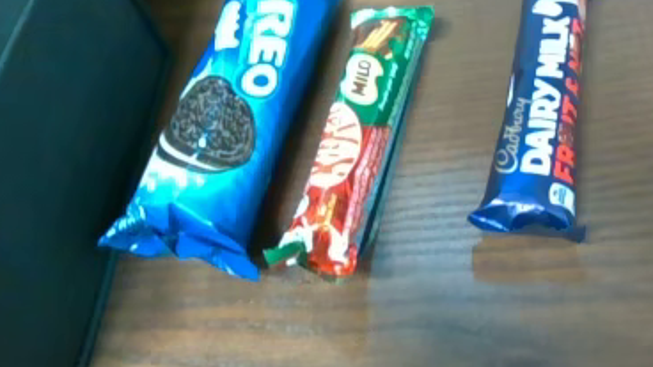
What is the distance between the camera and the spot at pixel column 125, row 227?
about 19.9 cm

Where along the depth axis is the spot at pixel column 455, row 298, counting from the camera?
about 19.6 cm

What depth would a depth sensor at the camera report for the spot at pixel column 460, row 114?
about 24.0 cm

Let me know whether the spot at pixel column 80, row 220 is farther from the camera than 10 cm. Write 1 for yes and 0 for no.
1

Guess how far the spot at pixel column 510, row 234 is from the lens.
about 20.4 cm

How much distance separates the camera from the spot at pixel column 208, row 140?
about 20.9 cm

